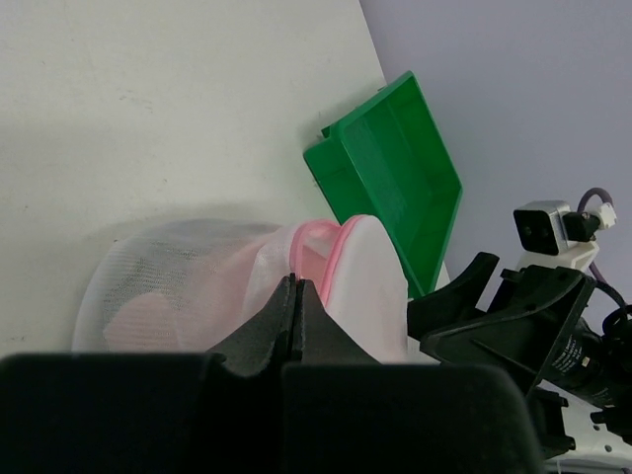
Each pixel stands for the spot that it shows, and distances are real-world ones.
A straight line from the point at (340, 423) to the point at (566, 388) would be 36.7 centimeters long.
The camera sees the point at (476, 115) at a depth of 70.8 centimeters.
Straight-line distance, the point at (549, 345) to the point at (294, 170): 29.1 centimeters.
The depth of the point at (566, 388) minus the depth of the point at (549, 345) comes out to 5.7 centimeters.
The point at (362, 159) and the point at (476, 115) sit about 28.5 centimeters from each other.
Between the point at (340, 423) and the point at (362, 159), the more distant from the lens is the point at (362, 159).
